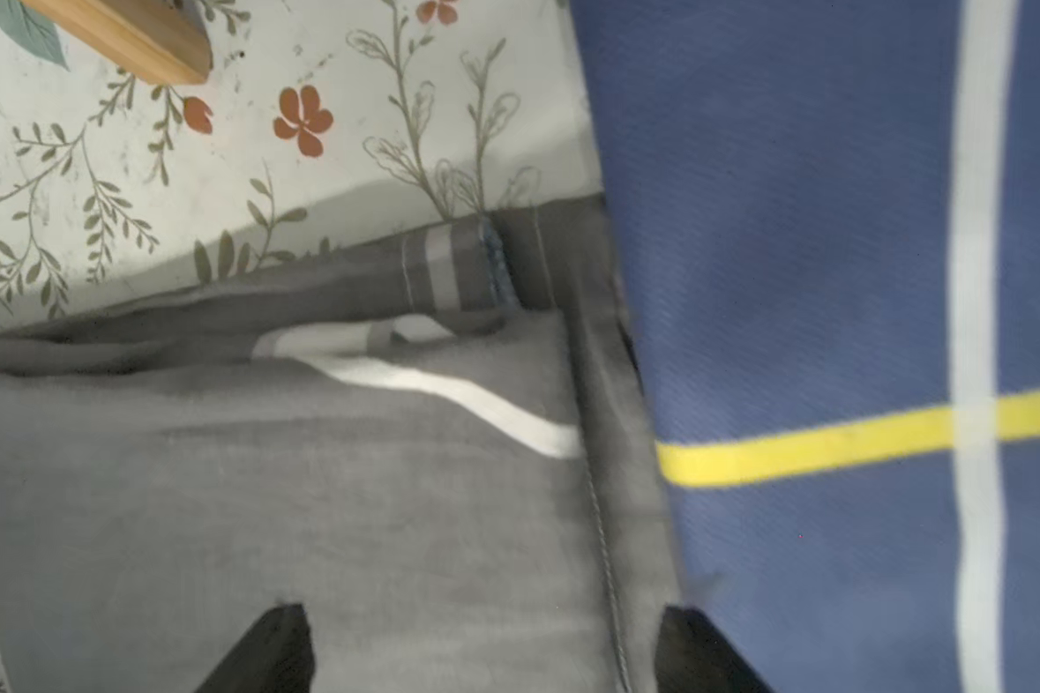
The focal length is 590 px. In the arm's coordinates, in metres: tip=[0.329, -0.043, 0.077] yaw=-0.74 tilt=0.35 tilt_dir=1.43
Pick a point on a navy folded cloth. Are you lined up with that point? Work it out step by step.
Navy folded cloth: at (952, 149)
Going straight down, the gripper lands at: (536, 499)
Error right in the image ≈ 0.078 m
Error up in the image ≈ 0.074 m
Image right, in the arm's axes = (cos(yaw), sin(yaw)) = (cos(-0.74), sin(-0.74)) = (0.738, -0.674)
Image up, in the arm's axes = (-sin(yaw), cos(yaw)) = (0.674, 0.738)
Move = error right × image right + error up × image up = 0.078 × (0.738, -0.674) + 0.074 × (0.674, 0.738) = (0.107, 0.002) m
New position = tip + move = (0.329, -0.043) + (0.107, 0.002) = (0.436, -0.041) m
Length of the move = √(0.107² + 0.002²) = 0.107 m
Lined up (within 0.02 m)? 0.107 ≥ 0.02, so no
